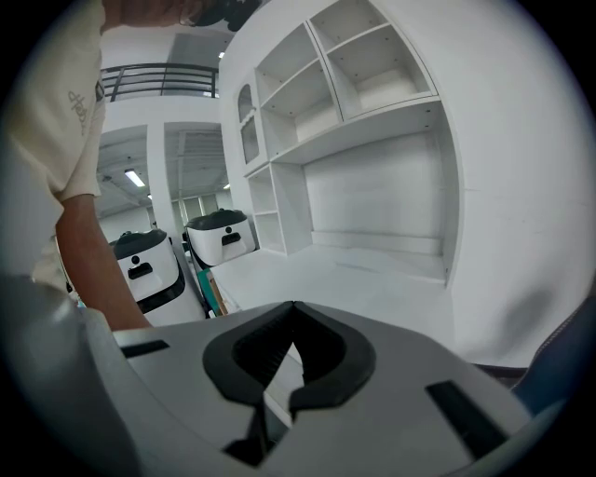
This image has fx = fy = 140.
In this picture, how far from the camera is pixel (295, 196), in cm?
Pixel (295, 196) sits 80.1 cm from the camera.
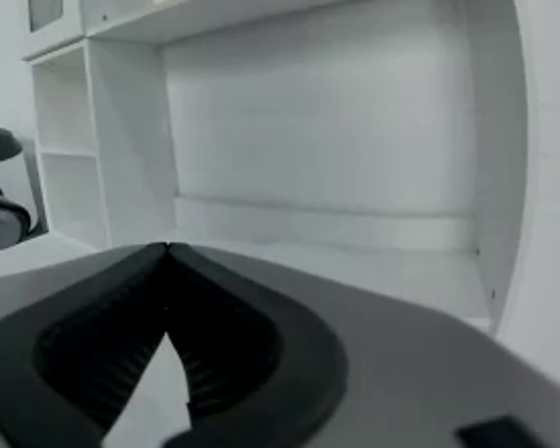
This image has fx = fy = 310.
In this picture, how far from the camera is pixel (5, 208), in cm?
Pixel (5, 208) sits 16.7 cm from the camera.
